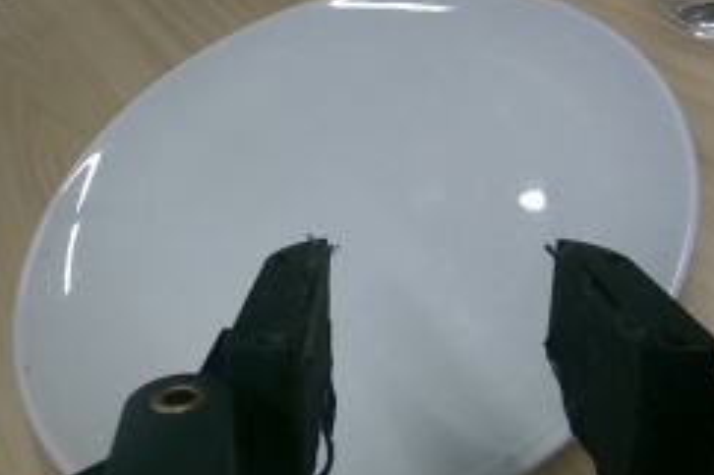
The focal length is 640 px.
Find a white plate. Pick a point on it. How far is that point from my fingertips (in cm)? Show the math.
Where the fingertips would meet: at (435, 296), depth ≈ 11.2 cm
White plate: at (352, 172), depth ≈ 21.7 cm
Forward = object depth − fingertip depth = 21.7 − 11.2 = 10.5 cm
Right of the fingertips ≈ -2.0 cm
Down from the fingertips ≈ -3.4 cm
Straight-line distance = √(forward² + right² + down²) = √(10.5² + (-2.0)² + (-3.4)²) = 11.2 cm
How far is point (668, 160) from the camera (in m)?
0.165
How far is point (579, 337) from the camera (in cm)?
8.6
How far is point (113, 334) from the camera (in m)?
0.193
